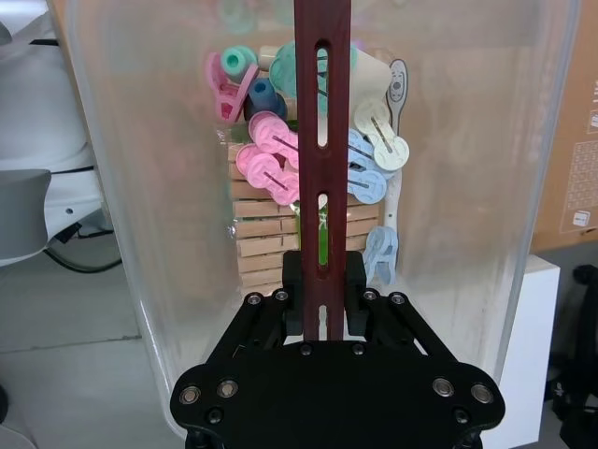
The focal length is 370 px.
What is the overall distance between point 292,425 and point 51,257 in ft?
3.248

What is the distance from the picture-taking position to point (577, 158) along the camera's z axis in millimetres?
470

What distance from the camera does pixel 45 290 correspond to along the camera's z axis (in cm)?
91.9

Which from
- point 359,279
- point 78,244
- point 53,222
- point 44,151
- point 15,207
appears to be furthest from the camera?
point 78,244

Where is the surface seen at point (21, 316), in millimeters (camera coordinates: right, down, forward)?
(-707, 234, 930)

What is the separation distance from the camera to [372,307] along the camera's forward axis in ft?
0.492

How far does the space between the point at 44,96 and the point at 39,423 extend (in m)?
1.009

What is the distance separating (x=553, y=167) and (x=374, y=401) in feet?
1.620

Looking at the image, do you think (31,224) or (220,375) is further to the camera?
(31,224)

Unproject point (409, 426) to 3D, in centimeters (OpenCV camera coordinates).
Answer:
(3.0, 5.4, 9.7)

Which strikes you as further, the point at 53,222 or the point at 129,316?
the point at 129,316

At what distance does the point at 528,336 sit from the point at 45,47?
2.418 ft

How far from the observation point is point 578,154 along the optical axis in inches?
18.44

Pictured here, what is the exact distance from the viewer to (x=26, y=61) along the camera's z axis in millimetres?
446

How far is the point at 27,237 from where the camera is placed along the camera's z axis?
0.363 meters

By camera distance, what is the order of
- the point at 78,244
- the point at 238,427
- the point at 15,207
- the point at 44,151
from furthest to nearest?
the point at 78,244 → the point at 44,151 → the point at 15,207 → the point at 238,427

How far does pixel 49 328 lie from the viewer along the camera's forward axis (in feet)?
3.122

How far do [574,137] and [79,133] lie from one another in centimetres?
64.5

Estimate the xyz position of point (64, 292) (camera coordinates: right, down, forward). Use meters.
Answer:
(-0.595, 0.171, 0.928)

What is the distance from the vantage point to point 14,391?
990 millimetres

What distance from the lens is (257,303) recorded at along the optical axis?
0.150 metres

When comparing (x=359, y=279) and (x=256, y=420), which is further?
(x=359, y=279)

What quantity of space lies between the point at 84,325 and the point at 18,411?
0.330 meters
